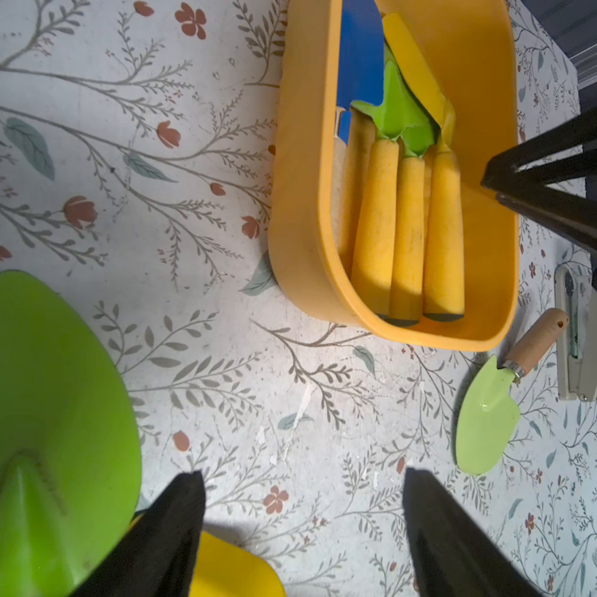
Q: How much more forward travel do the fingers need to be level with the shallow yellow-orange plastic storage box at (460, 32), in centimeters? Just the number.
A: 24.2
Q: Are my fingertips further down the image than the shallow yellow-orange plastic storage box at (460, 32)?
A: yes
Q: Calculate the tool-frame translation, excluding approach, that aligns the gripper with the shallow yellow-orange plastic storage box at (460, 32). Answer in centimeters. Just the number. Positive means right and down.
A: [+12.1, -14.1]
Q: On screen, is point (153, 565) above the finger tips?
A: no
